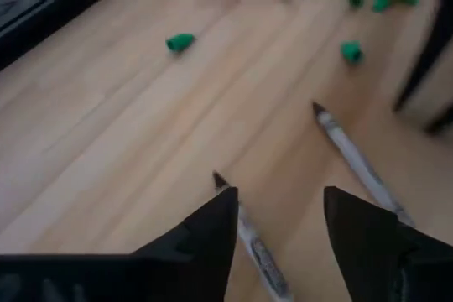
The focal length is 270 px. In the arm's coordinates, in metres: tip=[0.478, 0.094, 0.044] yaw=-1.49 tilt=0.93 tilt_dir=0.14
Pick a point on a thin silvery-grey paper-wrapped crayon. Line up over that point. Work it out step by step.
Thin silvery-grey paper-wrapped crayon: at (252, 243)
Where the gripper would land: (287, 230)
Error right in the picture ≈ -0.018 m
Error up in the picture ≈ -0.007 m
Picture right, in the arm's axes = (cos(yaw), sin(yaw)) = (cos(-1.49), sin(-1.49)) = (0.081, -0.997)
Picture up, in the arm's axes = (-sin(yaw), cos(yaw)) = (0.997, 0.081)
Move = error right * picture right + error up * picture up = -0.018 * (0.081, -0.997) + (-0.007) * (0.997, 0.081) = (-0.008, 0.017) m
Goal = tip + move = (0.478, 0.094) + (-0.008, 0.017) = (0.470, 0.111) m
Distance to move = sqrt((-0.008)^2 + 0.017^2) = 0.019 m
Already lined up (within 0.02 m)? 0.019 < 0.02, so yes
